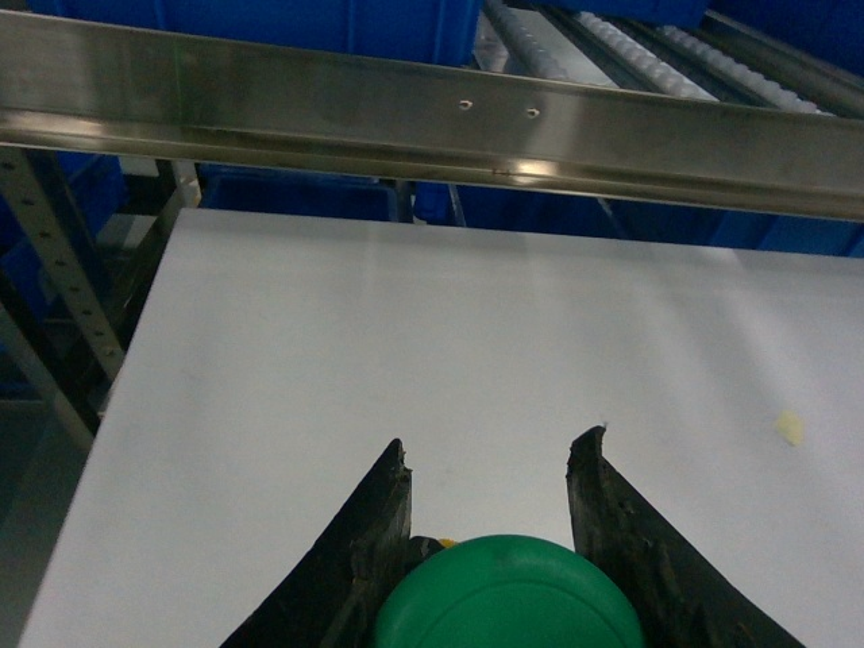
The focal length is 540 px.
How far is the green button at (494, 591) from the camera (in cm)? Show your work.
True span ≈ 3.1 cm
Edges: (393, 591), (620, 591)
Span in pixels = 620 − 393 = 227 px
Distance = focal length × true span / span in pixels = 540 × 3.1 / 227 = 7.4 cm
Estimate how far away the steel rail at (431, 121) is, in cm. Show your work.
True span ≈ 9.6 cm
Edges: (425, 179), (437, 66)
Span in pixels = √((437 − 425)² + (179 − 66)²) = 114 px
Distance = focal length × true span / span in pixels = 540 × 9.6 / 114 = 45.5 cm
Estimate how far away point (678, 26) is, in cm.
86.9
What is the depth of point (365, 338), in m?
0.464
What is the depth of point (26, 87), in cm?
39.8
